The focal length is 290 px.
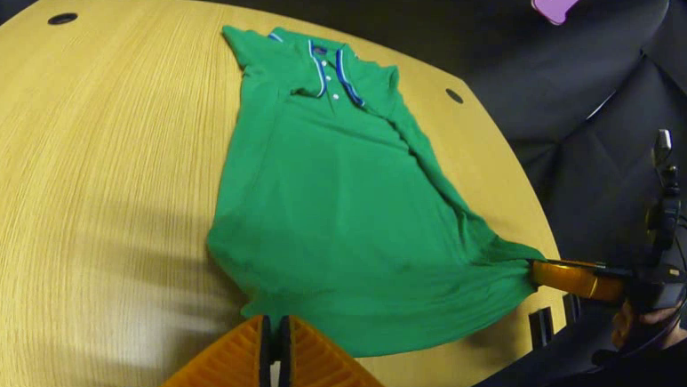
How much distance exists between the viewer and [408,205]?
28.4 cm

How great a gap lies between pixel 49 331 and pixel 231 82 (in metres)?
0.317

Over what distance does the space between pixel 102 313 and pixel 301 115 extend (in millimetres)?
270

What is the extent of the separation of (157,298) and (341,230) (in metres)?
0.150

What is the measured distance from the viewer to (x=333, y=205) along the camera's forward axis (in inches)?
9.43

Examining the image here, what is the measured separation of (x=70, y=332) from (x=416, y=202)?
33.0cm

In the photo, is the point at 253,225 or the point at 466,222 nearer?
the point at 253,225

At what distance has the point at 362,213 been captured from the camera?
0.820 feet

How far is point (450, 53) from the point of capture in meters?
0.555

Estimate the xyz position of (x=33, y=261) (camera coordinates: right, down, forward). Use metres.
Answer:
(-0.212, 0.050, 0.102)

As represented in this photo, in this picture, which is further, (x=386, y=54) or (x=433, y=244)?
(x=386, y=54)

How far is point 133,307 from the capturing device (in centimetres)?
13.3

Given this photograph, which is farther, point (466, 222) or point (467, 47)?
point (467, 47)

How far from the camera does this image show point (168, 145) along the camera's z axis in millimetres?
205

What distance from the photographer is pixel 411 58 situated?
1.827 ft

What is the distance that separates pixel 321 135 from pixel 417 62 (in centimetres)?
42.5

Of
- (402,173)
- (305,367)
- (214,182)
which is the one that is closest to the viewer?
(305,367)

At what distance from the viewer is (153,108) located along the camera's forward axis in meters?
0.215

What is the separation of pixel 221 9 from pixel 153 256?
0.462 m

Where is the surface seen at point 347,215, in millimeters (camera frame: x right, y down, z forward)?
(3, 21, 240)

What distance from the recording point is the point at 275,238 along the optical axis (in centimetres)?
19.5

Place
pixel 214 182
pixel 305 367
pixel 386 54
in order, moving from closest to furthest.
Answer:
pixel 305 367, pixel 214 182, pixel 386 54

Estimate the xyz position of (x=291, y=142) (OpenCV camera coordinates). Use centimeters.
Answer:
(-4.7, -5.4, 25.9)
